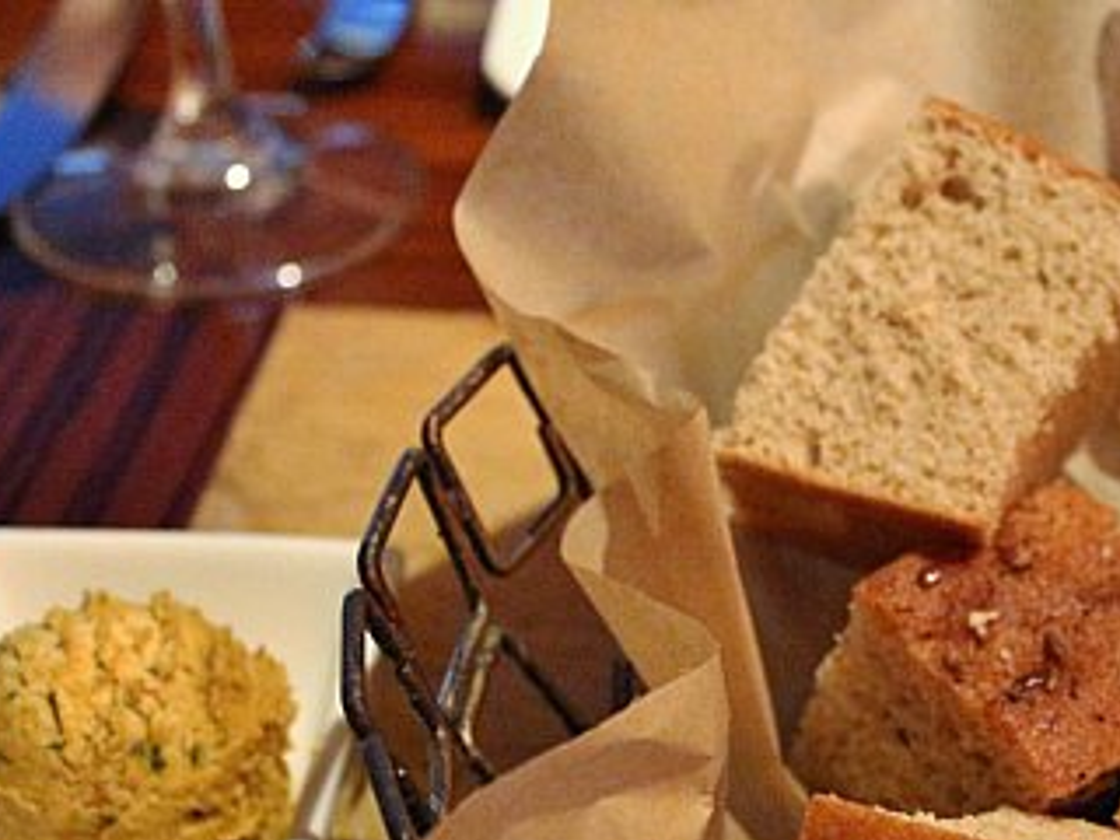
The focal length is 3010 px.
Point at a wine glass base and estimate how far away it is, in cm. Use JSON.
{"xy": [222, 218], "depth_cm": 57.1}
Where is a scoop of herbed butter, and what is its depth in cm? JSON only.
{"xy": [110, 778], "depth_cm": 40.1}
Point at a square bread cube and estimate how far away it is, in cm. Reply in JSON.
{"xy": [1020, 666], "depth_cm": 40.0}
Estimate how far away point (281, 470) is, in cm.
49.1
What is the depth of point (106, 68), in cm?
60.6
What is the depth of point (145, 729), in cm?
40.4
